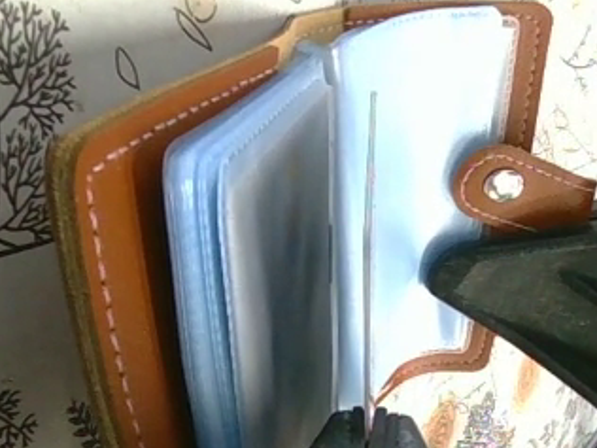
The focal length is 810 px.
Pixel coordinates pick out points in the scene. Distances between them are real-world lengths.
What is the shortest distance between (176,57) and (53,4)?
0.080 ft

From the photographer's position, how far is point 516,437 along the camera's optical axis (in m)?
0.369

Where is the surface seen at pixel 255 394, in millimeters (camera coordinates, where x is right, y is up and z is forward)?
(-6, -25, 117)

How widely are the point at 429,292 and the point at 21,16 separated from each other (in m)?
0.129

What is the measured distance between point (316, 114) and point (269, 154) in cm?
2.5

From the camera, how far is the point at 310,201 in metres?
0.139

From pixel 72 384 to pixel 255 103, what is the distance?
0.169ft

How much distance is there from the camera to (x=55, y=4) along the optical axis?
0.114 m

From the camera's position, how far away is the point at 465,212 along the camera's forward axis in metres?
0.201

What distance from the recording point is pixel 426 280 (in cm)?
20.8

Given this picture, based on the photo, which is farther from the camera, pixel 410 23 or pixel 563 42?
pixel 563 42

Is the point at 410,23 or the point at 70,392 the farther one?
the point at 410,23

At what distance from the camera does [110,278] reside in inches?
3.80

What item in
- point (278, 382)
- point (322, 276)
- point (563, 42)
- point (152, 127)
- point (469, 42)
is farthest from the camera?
point (563, 42)

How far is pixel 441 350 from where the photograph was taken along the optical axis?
22.9 cm

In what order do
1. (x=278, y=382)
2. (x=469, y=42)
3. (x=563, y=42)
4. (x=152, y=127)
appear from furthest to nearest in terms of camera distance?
(x=563, y=42) > (x=469, y=42) > (x=278, y=382) > (x=152, y=127)

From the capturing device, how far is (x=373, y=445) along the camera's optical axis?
115 millimetres

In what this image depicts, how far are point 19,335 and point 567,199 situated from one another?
5.55 inches

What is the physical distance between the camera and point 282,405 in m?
0.128

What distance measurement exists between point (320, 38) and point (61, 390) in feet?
0.269

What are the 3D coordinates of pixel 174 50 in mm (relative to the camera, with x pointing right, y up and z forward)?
(-19, 27, 133)

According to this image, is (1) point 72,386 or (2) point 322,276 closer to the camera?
(1) point 72,386

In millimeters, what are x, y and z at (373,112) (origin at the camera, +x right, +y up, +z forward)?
(15, 21, 162)
